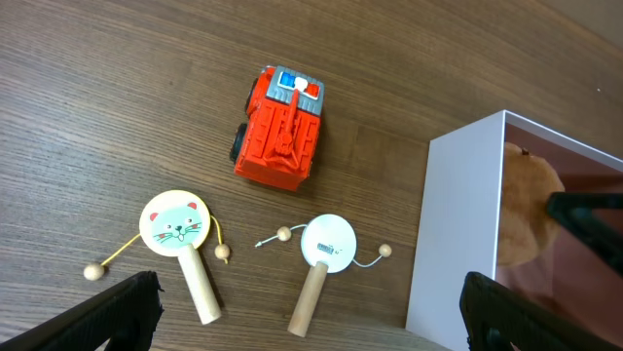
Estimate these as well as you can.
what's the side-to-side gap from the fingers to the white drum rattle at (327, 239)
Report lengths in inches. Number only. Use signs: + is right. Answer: +0.5
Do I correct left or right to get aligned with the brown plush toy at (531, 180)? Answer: right
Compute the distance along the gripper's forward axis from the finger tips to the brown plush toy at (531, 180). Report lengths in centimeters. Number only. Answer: 16.1
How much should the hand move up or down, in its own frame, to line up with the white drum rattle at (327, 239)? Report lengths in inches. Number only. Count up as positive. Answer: -3.8
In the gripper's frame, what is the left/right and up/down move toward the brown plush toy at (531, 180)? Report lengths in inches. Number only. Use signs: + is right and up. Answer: +7.2, -1.8
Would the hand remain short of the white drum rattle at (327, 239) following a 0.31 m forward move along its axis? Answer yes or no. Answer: No.
